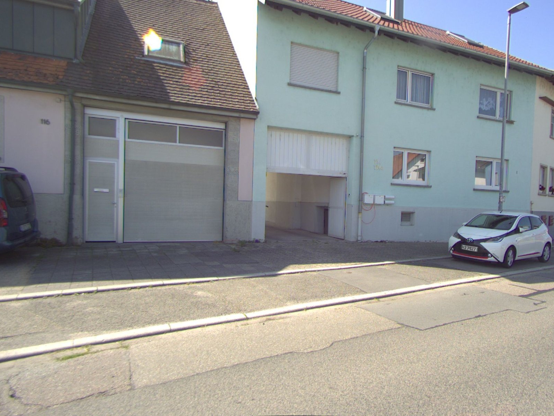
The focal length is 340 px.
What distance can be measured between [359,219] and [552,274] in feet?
18.6

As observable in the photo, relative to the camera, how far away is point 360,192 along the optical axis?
11946mm

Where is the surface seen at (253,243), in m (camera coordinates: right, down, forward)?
(-0.66, 1.00, 10.06)

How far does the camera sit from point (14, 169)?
7567mm

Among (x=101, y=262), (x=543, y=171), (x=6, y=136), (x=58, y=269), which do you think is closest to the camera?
(x=58, y=269)

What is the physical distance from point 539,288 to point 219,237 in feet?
26.9

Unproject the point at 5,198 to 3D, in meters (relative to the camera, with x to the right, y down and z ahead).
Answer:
(-5.41, -0.17, 7.18)

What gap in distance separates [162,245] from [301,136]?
5.56 meters

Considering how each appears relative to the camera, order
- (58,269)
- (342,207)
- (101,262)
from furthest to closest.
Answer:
(342,207) > (101,262) > (58,269)

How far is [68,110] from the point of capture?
9.01 meters

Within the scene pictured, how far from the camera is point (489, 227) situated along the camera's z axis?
9078 mm

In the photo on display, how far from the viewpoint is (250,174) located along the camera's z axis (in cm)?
1066

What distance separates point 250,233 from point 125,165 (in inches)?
158

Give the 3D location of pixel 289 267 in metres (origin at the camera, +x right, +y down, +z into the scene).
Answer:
(0.28, 1.25, 7.45)

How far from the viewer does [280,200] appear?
1601 cm

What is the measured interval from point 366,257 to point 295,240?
8.47 feet

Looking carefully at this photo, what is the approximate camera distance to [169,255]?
7.98 m

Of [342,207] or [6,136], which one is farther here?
[342,207]

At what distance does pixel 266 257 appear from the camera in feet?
27.3

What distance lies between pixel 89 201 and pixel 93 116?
221cm

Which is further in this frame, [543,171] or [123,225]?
[543,171]

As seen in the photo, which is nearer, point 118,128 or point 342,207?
point 118,128

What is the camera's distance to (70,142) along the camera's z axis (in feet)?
30.0
